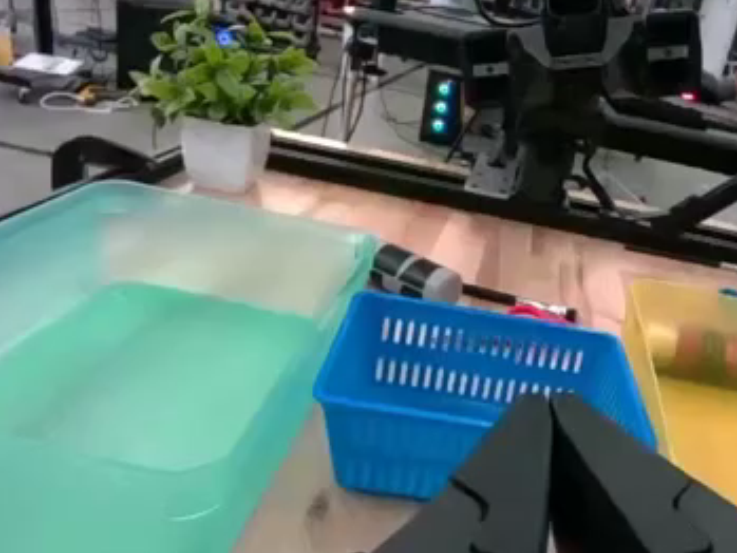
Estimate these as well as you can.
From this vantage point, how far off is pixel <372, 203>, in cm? Approx. 72.2 cm
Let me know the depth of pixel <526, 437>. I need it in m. Approx. 0.084 m
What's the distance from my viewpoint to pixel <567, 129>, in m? Approx. 0.676 m
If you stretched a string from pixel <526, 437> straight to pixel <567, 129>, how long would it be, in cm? Approx. 64.2 cm
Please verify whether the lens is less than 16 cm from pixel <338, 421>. No
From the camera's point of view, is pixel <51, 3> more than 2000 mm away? Yes
